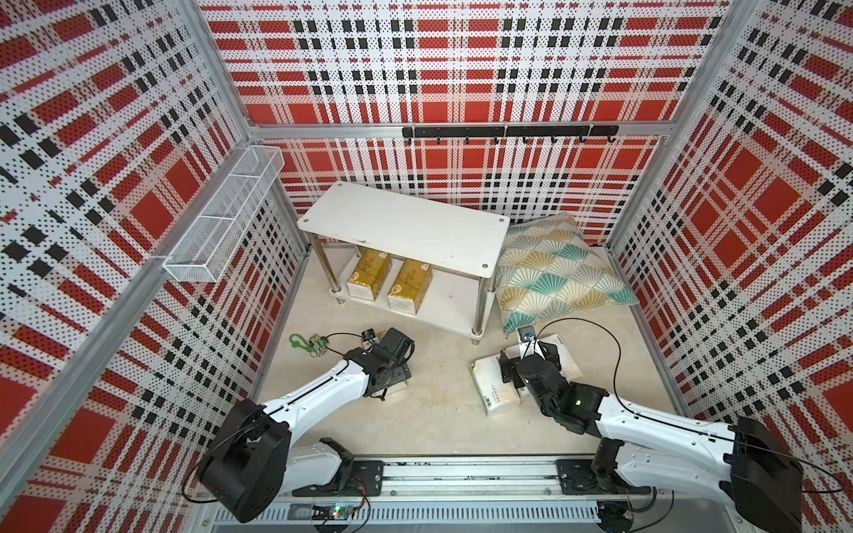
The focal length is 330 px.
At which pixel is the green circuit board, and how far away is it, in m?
(316, 511), 0.733 m
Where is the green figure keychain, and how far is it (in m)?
(316, 346), 0.953 m
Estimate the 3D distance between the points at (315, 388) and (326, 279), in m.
0.513
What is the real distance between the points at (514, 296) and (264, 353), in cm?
78.7
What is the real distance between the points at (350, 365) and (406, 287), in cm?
37.4
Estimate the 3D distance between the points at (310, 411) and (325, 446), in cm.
23.0
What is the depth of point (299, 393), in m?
0.495
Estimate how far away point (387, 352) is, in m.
0.683
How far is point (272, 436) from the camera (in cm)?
41.6
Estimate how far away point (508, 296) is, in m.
0.935
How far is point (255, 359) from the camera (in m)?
0.971
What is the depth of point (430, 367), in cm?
92.7
